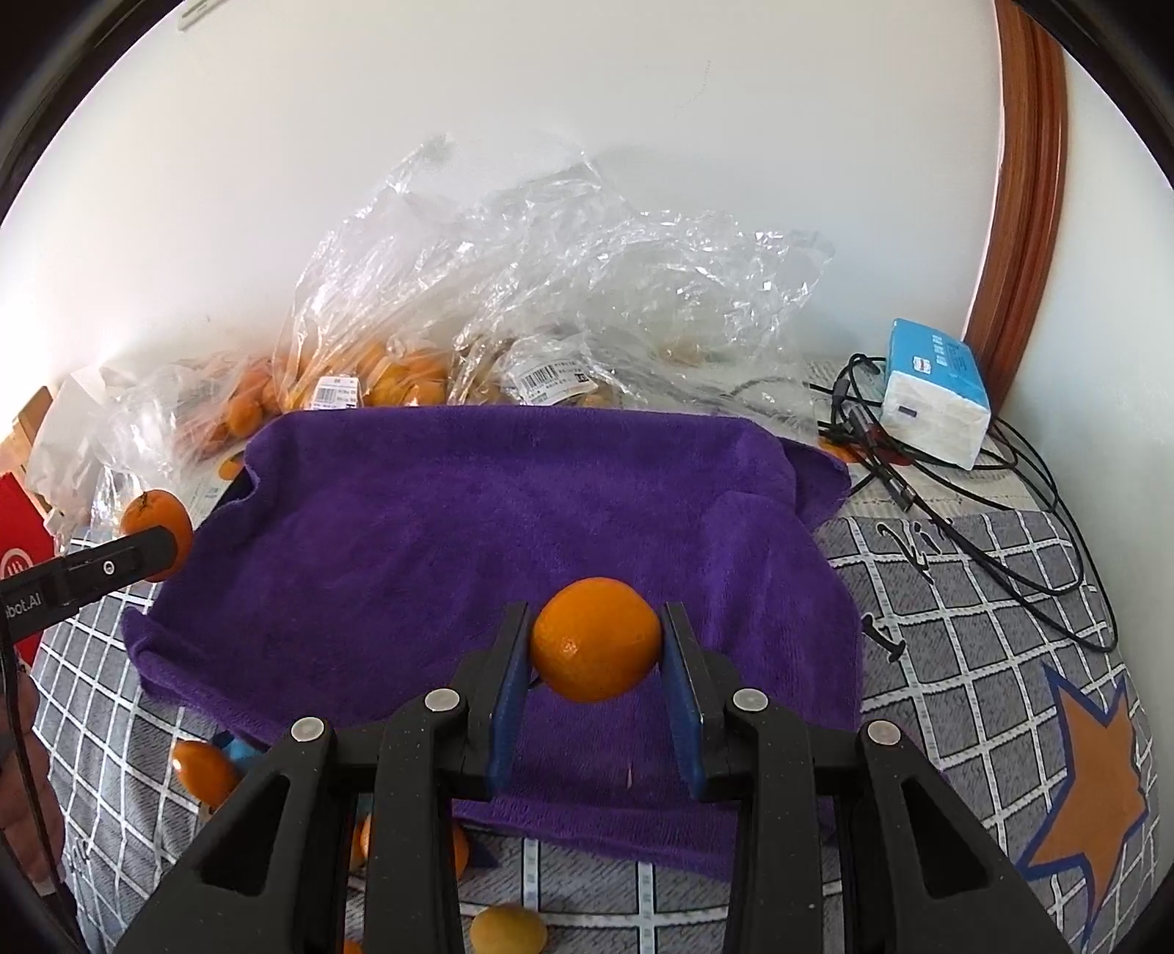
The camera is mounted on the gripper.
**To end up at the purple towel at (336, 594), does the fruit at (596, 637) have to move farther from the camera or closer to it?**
Farther

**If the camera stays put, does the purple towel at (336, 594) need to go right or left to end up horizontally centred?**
Right

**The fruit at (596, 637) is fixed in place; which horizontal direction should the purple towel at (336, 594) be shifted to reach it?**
Right

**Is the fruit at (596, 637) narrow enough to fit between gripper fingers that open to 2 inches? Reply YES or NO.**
YES

